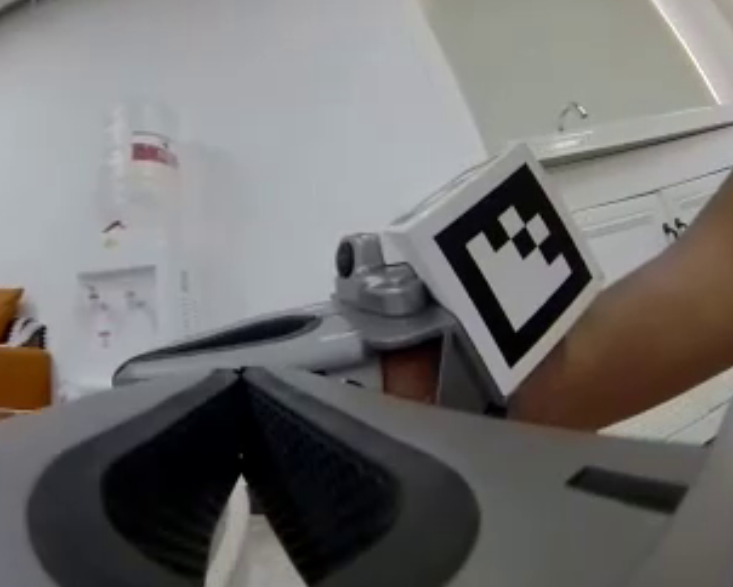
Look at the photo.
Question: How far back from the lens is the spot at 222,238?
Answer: 44.7 inches

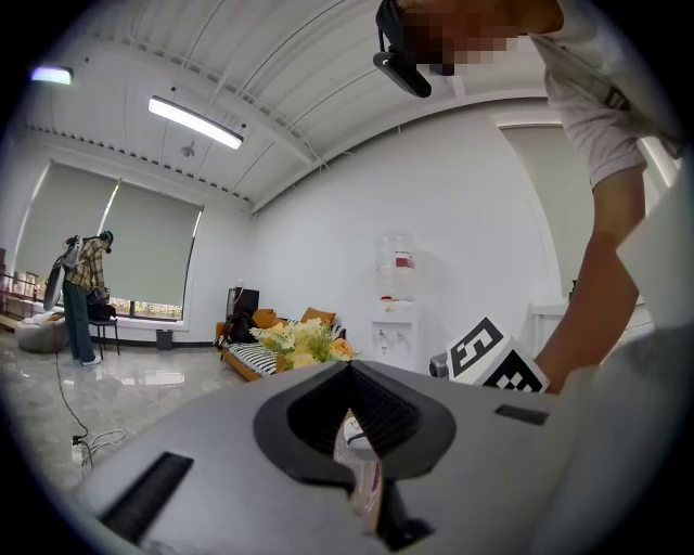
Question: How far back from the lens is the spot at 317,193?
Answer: 82.7 inches

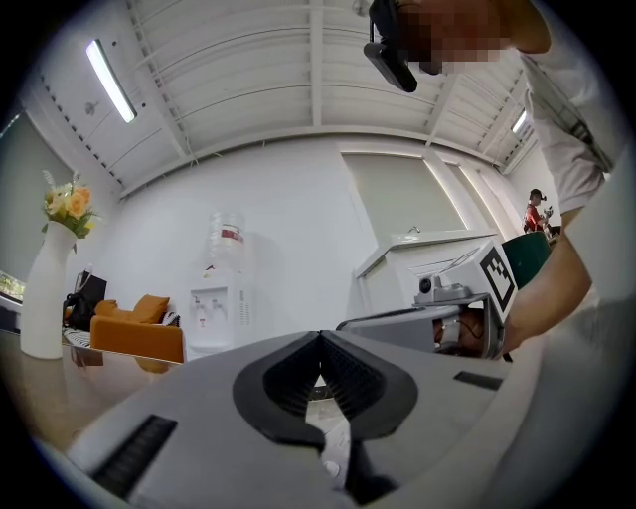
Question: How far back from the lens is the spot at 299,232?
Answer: 47.2 inches

